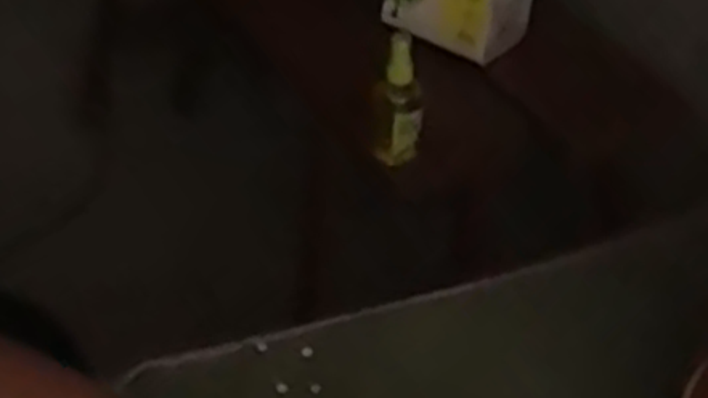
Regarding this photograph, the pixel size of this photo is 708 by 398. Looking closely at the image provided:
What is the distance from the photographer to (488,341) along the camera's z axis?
52.0 centimetres

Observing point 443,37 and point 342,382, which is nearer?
point 342,382

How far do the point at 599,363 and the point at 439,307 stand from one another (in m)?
0.082

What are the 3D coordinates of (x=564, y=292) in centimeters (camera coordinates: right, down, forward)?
(10.1, 4.5, 53.2)

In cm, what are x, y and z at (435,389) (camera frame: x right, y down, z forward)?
(3.7, 8.6, 50.5)

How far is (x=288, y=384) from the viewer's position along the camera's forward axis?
513mm

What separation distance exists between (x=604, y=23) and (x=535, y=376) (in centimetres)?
101.7

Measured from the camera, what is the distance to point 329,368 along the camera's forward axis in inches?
20.64

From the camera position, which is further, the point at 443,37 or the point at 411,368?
the point at 443,37

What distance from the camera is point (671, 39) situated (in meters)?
1.391

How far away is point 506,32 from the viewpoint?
1147 millimetres

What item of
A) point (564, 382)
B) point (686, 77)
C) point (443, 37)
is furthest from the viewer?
point (686, 77)

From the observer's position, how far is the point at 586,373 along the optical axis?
0.502 meters

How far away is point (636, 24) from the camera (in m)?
1.413

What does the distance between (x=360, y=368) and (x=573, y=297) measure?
107mm

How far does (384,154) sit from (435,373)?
0.524 metres

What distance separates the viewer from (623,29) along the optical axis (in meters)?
1.425

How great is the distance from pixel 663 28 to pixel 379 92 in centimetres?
54.6

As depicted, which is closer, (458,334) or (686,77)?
(458,334)

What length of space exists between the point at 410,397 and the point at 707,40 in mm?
1003

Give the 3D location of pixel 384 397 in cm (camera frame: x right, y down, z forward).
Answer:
(1.4, 9.0, 50.5)

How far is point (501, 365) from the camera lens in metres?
0.507

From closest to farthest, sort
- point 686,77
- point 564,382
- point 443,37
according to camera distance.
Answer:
point 564,382 < point 443,37 < point 686,77
